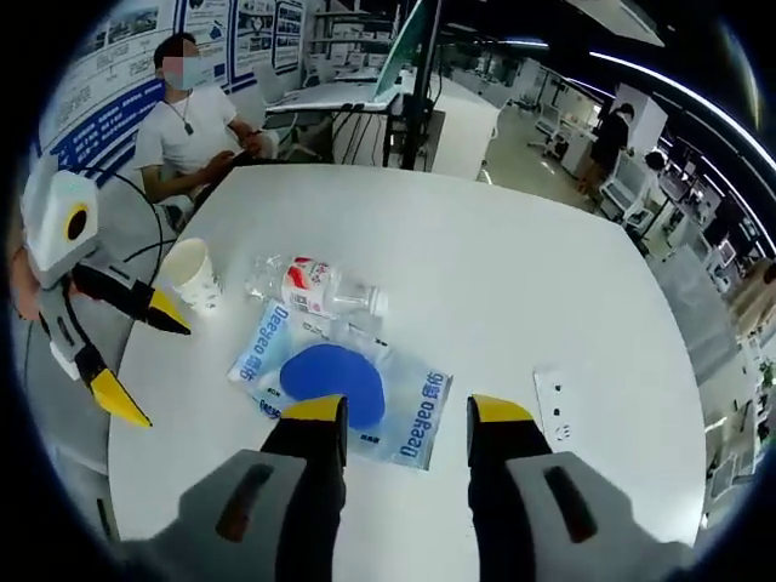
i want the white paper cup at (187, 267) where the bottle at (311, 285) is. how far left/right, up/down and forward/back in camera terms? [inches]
Right by 6.4 inches, down by 0.8 inches, forward by 0.9 inches

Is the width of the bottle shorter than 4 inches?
Yes

